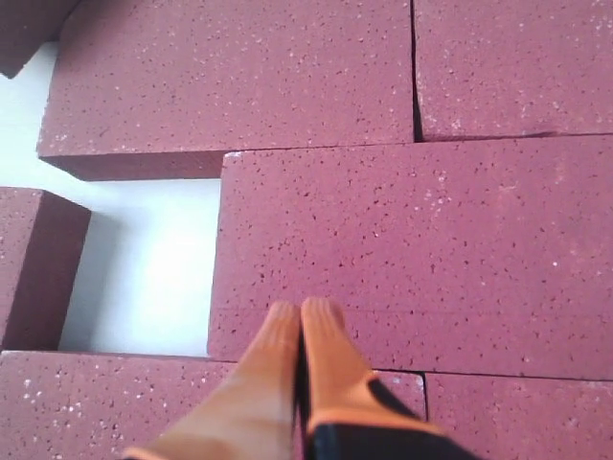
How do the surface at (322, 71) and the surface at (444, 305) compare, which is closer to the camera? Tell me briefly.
Should be the surface at (444, 305).
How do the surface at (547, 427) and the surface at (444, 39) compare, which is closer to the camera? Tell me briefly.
Should be the surface at (547, 427).
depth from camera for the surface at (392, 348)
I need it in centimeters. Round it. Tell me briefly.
Its depth is about 23 cm.
